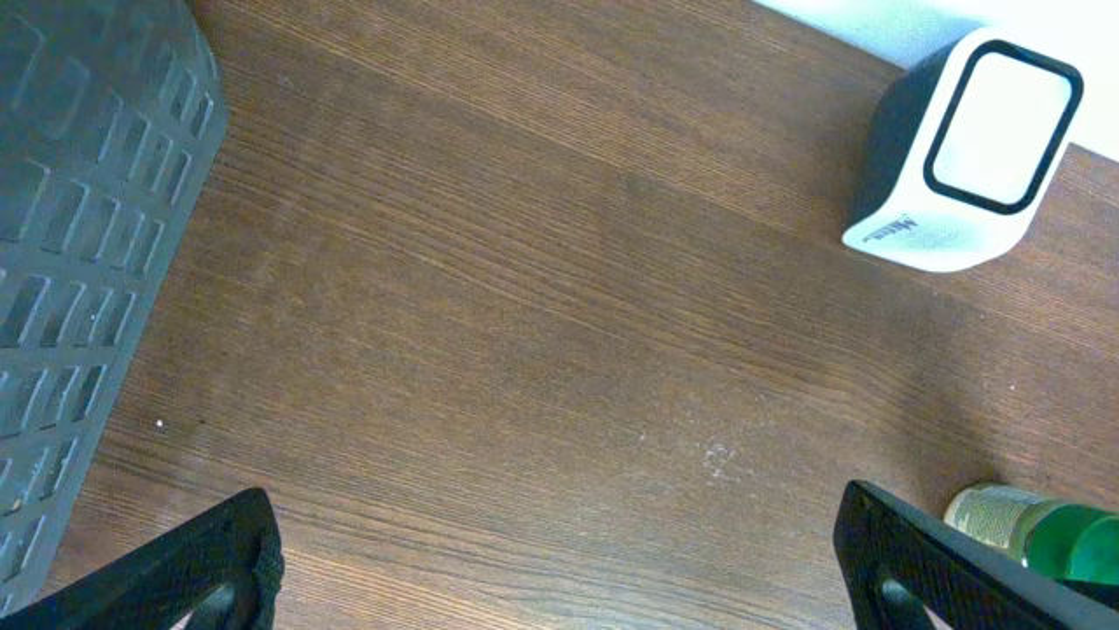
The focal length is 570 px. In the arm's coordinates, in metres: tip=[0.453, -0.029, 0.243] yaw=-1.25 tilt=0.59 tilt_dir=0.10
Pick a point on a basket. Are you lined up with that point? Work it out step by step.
Basket: pixel (79, 263)
Where the gripper would land: (497, 418)
Error right in the picture ≈ -0.172 m
Error up in the picture ≈ 0.066 m
Picture right, in the arm's axes = (cos(yaw), sin(yaw)) = (cos(-1.25), sin(-1.25)) = (0.315, -0.949)
Picture up, in the arm's axes = (-sin(yaw), cos(yaw)) = (0.949, 0.315)
Move = error right × picture right + error up × picture up = -0.172 × (0.315, -0.949) + 0.066 × (0.949, 0.315) = (0.008, 0.184) m
New position = tip + move = (0.453, -0.029) + (0.008, 0.184) = (0.461, 0.155) m
Length of the move = √(0.008² + 0.184²) = 0.184 m
Lined up (within 0.02 m)? 0.184 ≥ 0.02, so no
